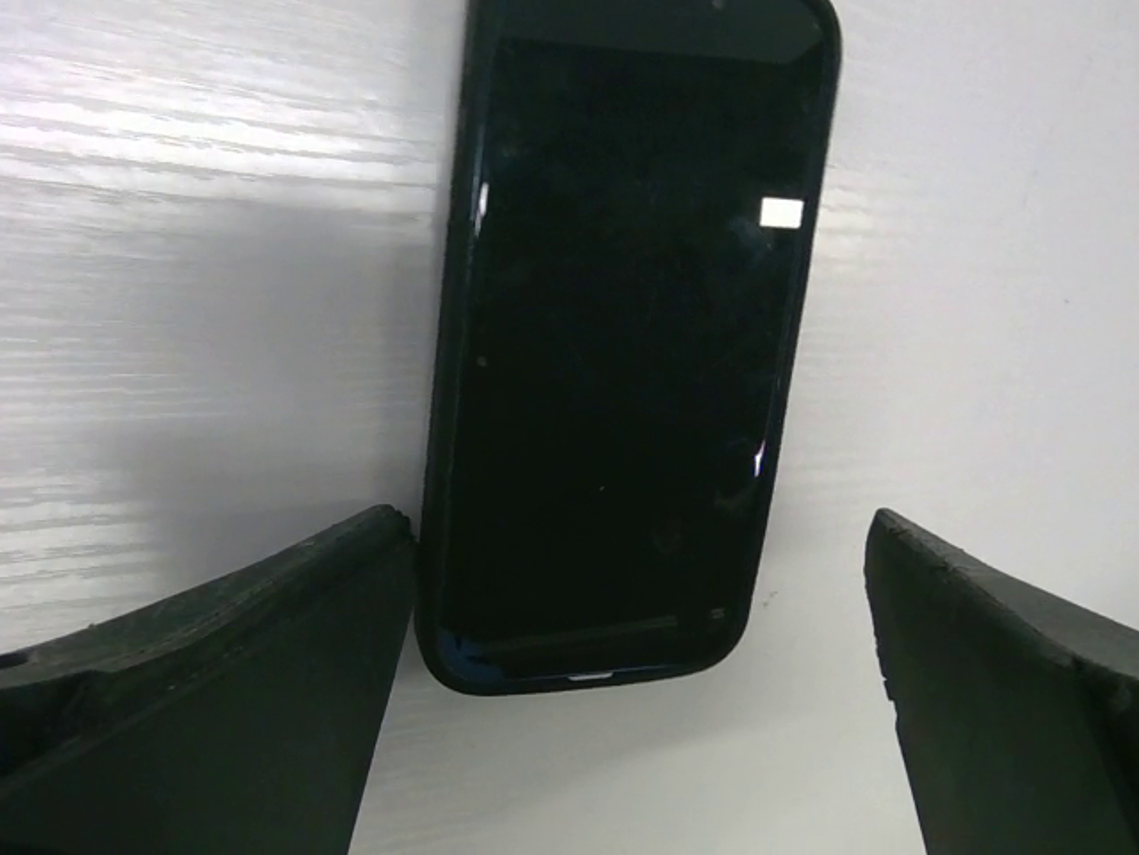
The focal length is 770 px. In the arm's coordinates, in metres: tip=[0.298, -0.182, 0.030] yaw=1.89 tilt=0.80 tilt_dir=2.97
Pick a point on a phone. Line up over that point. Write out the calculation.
Phone: at (646, 116)
Going straight down, the gripper lands at: (610, 504)
Offset right in the picture ~ 0.007 m
Offset up in the picture ~ 0.076 m
Picture right, in the arm's axes = (cos(yaw), sin(yaw)) = (cos(1.89), sin(1.89)) = (-0.314, 0.949)
Picture up, in the arm's axes = (-sin(yaw), cos(yaw)) = (-0.949, -0.314)
Move = offset right * picture right + offset up * picture up = 0.007 * (-0.314, 0.949) + 0.076 * (-0.949, -0.314) = (-0.074, -0.017) m
Target = tip + move = (0.298, -0.182) + (-0.074, -0.017) = (0.224, -0.199) m
Distance to move = sqrt((-0.074)**2 + (-0.017)**2) = 0.076 m
Lined up already (within 0.02 m)? 0.076 >= 0.02, so no
